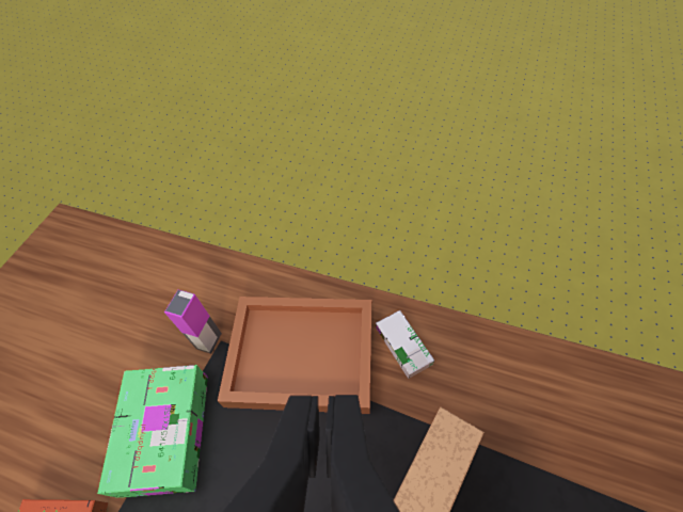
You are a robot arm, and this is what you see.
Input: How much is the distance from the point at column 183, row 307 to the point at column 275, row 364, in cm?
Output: 10 cm
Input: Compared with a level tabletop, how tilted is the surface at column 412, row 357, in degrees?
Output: 0°
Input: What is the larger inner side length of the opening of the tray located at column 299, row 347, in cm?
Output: 11 cm
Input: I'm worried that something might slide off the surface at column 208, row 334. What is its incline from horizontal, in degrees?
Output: 90°
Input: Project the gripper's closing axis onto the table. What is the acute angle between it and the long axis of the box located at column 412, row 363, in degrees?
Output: 62°
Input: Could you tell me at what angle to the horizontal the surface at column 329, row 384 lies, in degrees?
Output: 0°
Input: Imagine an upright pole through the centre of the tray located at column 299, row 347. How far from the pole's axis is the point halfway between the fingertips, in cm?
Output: 12 cm
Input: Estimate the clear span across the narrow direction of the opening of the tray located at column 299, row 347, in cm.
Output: 8 cm
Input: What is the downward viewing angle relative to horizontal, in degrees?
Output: 56°
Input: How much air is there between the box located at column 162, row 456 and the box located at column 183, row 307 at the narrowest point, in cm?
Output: 2 cm
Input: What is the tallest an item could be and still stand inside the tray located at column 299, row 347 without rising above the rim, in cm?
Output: 1 cm
